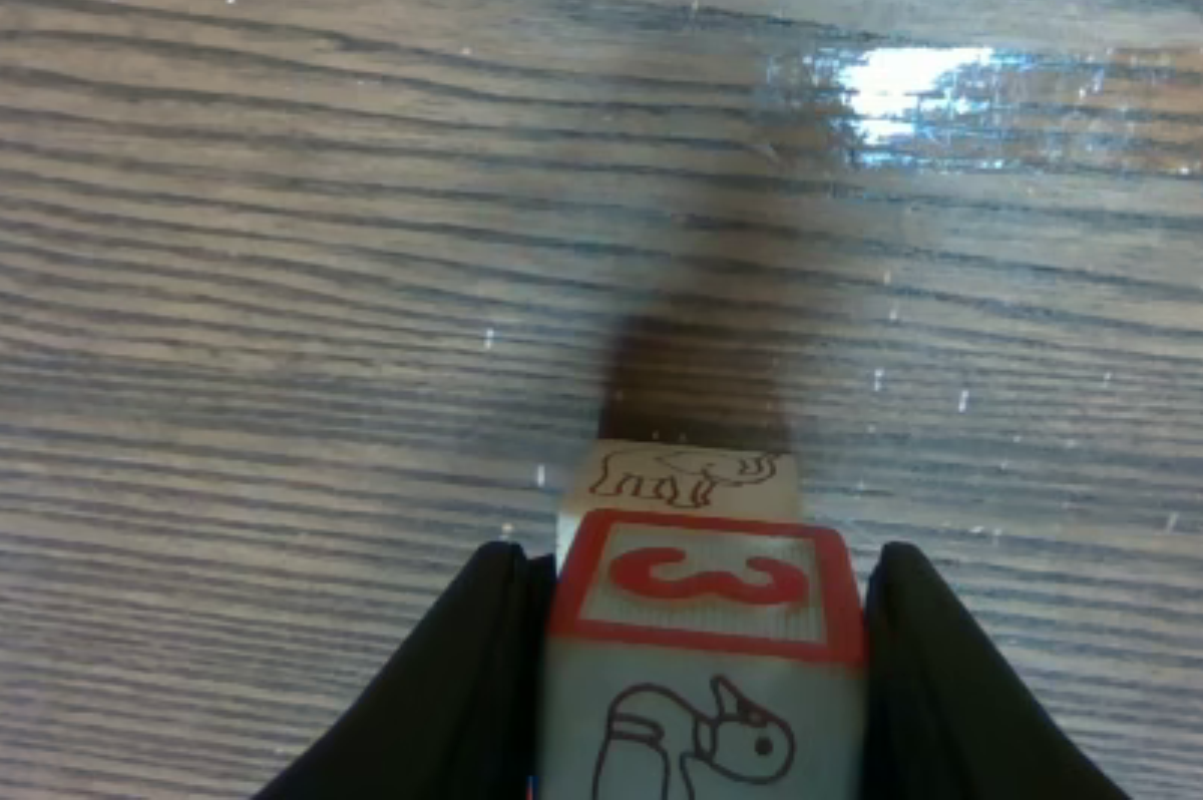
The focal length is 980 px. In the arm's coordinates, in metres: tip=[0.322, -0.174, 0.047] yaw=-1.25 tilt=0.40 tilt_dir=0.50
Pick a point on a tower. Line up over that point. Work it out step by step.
Tower: pixel (702, 584)
Spot straight below the gripper: (664, 606)
Offset right in the image ~ 0.003 m
Offset up in the image ~ 0.004 m
Image right, in the arm's axes = (cos(yaw), sin(yaw)) = (cos(-1.25), sin(-1.25)) = (0.315, -0.949)
Image up, in the arm's axes = (-sin(yaw), cos(yaw)) = (0.949, 0.315)
Move = offset right * image right + offset up * image up = 0.003 * (0.315, -0.949) + 0.004 * (0.949, 0.315) = (0.005, -0.002) m
New position = tip + move = (0.322, -0.174) + (0.005, -0.002) = (0.327, -0.176) m
Distance to move = sqrt(0.005**2 + (-0.002)**2) = 0.005 m
Lined up to begin with (within 0.02 m)? 0.005 < 0.02, so yes
